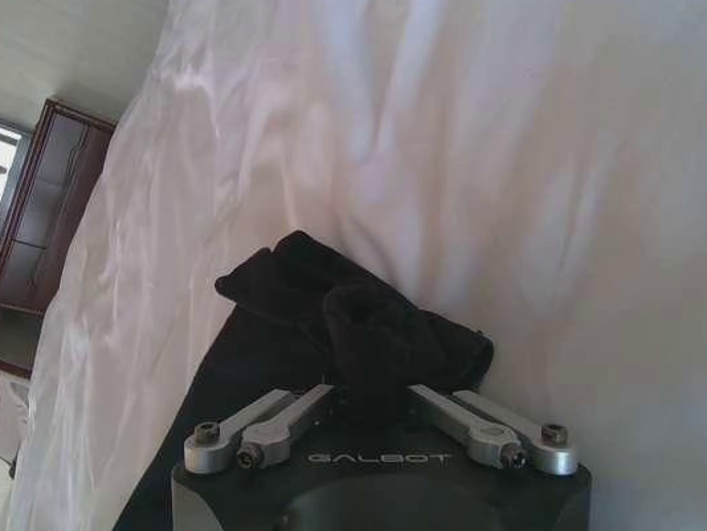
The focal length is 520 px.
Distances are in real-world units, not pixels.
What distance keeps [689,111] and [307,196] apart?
0.18 m

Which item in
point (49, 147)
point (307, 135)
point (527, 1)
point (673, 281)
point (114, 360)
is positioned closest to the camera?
point (673, 281)

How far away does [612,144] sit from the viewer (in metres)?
0.14

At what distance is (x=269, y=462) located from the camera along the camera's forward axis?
0.403 ft

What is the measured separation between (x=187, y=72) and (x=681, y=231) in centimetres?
66.8

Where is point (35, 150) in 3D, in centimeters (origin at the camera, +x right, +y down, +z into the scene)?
(-159.4, -57.8, 253.2)

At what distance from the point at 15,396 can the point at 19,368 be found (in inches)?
9.12

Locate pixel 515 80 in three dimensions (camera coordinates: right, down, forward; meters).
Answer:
(0.054, -0.062, 0.174)

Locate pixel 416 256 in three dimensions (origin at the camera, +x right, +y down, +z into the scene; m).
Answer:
(0.024, -0.003, 0.196)

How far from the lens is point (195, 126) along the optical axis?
53.4 cm

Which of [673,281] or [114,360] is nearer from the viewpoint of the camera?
[673,281]

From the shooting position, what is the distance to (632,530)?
0.12m

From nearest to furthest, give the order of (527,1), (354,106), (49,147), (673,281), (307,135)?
(673,281) < (527,1) < (354,106) < (307,135) < (49,147)

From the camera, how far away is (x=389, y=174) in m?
0.22

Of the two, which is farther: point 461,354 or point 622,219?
point 461,354

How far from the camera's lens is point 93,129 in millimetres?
2606

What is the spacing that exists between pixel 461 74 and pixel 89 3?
3.32 m

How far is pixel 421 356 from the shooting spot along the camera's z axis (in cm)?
16.8

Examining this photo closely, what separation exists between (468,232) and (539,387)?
2.26 inches

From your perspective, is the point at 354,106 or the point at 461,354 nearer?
the point at 461,354

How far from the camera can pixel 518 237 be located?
0.522 ft

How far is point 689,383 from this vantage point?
0.371 feet

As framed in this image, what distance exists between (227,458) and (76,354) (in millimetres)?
709
